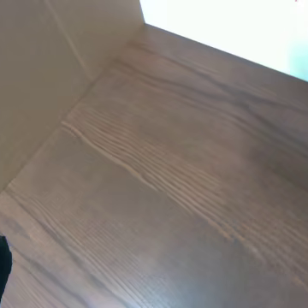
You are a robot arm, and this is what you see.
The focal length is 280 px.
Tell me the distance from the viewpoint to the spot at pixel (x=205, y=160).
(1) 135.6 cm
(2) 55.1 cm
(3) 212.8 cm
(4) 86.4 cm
2
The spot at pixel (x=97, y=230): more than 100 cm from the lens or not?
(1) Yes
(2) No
2
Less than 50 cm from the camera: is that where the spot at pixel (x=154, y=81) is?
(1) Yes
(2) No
2
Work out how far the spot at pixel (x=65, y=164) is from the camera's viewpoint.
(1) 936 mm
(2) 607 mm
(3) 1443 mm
2
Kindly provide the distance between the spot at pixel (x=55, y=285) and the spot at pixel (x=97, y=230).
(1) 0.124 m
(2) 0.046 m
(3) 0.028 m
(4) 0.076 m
1
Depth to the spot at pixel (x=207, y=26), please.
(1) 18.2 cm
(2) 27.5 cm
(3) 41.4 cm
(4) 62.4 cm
4
